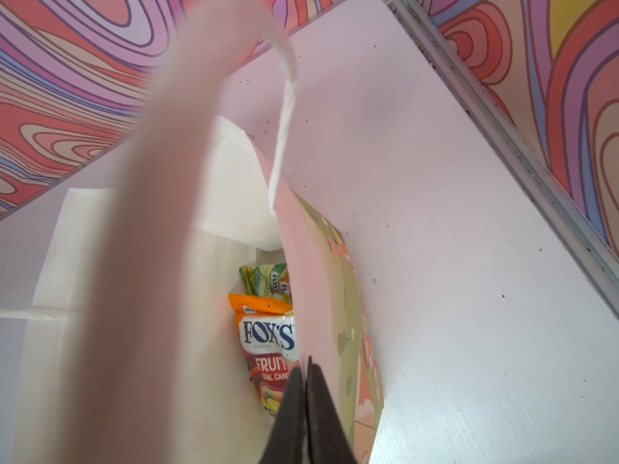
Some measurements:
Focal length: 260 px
### Camera distance of the green packet at (267, 277)? (in mm) Tell me briefly.
It's roughly 304 mm from the lens.

### The spot at pixel (606, 280) and the spot at pixel (5, 258): which is further from the camera? Tell me briefly.
I think the spot at pixel (5, 258).

### Calculate the distance from the green packet at (267, 277) to the orange packet at (267, 333). (in mm) Tell me briefly.
77 mm or so.

### Give me the range from the camera to the orange packet at (267, 333). (in mm) Tell me briefly.
Roughly 237 mm from the viewpoint.

### For this image, is the camera closer to the spot at pixel (500, 440) or not, when compared with the spot at pixel (496, 39)?
Yes

### What is the distance between the camera and the spot at pixel (398, 261)? (in mm) Tell me briefly.
347 mm or so.

